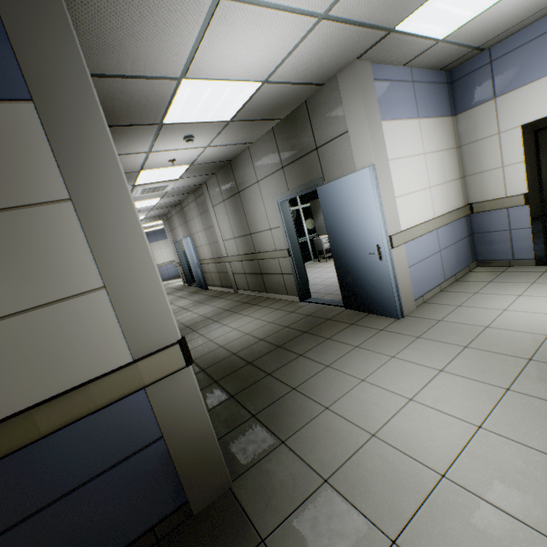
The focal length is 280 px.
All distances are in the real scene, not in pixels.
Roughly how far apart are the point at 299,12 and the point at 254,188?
3.74 m

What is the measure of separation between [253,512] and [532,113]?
5720 mm

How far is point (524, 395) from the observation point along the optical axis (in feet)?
6.83

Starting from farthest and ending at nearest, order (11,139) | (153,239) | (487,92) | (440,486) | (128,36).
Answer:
(153,239)
(487,92)
(128,36)
(440,486)
(11,139)

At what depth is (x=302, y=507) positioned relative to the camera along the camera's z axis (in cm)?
171

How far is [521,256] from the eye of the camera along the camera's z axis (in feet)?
14.9

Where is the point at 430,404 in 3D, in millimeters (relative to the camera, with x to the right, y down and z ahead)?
(1250, 1047, 2232)

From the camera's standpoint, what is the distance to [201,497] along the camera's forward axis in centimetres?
187

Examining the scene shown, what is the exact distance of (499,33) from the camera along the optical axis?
373cm

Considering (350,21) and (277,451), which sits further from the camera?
(350,21)

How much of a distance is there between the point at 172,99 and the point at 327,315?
12.1 feet

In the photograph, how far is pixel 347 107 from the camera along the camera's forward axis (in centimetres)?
363

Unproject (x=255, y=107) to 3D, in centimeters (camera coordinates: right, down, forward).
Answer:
(-26, -230, 394)

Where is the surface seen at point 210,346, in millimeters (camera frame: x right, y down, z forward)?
(-1073, 1241, 4766)

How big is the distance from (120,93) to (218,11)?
1.29 meters

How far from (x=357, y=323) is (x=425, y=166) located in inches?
100

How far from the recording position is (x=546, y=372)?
2.24 meters

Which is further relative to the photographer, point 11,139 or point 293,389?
point 293,389

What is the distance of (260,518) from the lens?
1712mm

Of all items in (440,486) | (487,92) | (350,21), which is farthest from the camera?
(487,92)

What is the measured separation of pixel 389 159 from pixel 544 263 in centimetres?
298

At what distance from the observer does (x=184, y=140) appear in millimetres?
4291

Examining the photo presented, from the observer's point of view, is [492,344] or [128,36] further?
[492,344]
